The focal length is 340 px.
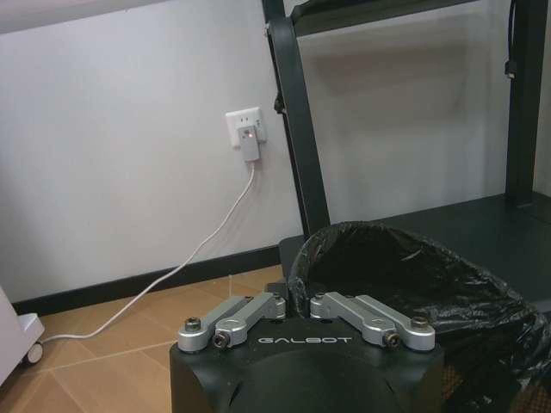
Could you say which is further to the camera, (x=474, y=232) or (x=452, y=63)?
(x=452, y=63)

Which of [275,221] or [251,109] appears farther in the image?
[275,221]

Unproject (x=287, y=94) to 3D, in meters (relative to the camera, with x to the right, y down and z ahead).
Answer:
(0.018, -0.200, 0.574)

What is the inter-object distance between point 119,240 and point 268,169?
442mm

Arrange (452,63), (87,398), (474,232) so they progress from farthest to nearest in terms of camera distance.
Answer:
(452,63)
(474,232)
(87,398)

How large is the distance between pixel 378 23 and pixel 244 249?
0.66 meters

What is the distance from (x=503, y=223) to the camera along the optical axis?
77.5cm

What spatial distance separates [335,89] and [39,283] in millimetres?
943

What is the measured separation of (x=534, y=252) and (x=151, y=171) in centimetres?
85.7

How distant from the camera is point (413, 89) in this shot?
84.7 cm

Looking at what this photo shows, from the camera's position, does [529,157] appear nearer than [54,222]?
Yes

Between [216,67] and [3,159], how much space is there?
1.814 ft

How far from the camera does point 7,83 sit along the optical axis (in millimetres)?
747

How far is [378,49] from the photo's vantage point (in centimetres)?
80.6

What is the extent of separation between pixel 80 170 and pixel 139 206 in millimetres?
163

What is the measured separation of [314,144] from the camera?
23.17 inches

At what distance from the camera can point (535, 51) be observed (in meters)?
0.70

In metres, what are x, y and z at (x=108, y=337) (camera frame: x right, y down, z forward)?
(-0.405, 0.301, 0.805)

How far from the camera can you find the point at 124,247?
91.2cm

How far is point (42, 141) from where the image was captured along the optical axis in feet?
2.61

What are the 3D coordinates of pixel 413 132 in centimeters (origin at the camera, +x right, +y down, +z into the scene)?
(35.8, -21.0, 88.7)

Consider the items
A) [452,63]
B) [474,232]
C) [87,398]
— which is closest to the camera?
[87,398]

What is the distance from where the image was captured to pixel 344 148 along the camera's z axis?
883 millimetres
